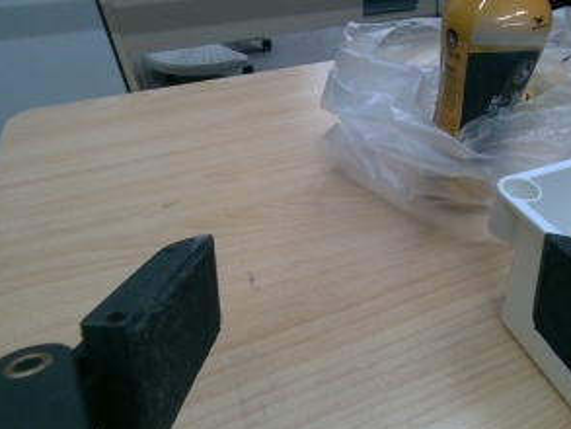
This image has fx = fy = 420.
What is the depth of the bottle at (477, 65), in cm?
23.1
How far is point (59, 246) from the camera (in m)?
0.271
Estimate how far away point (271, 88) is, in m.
0.447
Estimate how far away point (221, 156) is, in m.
0.350
